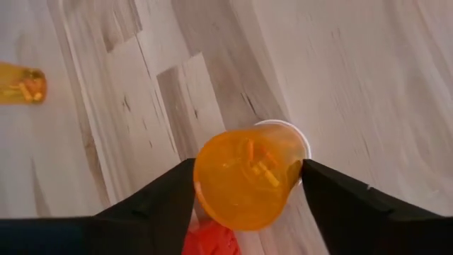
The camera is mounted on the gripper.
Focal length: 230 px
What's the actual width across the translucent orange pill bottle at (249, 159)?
Just about 37 mm.
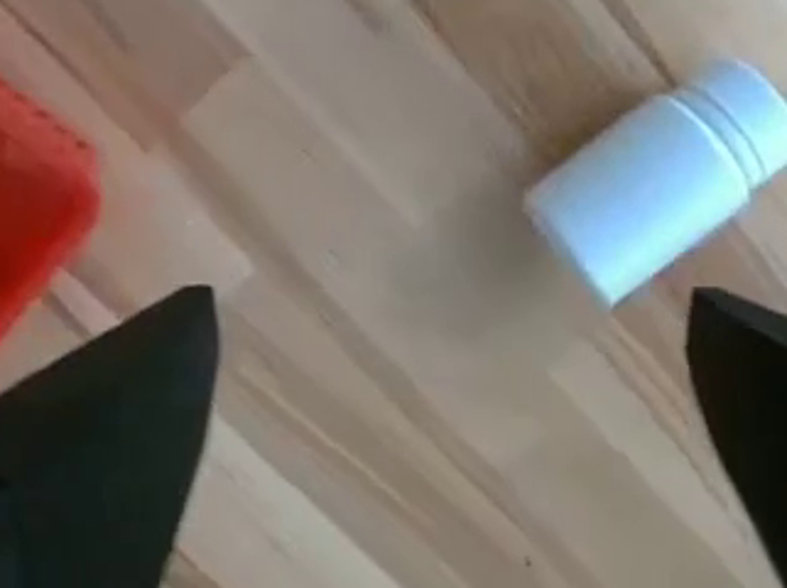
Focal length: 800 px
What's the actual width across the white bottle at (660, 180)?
Just about 39 mm.
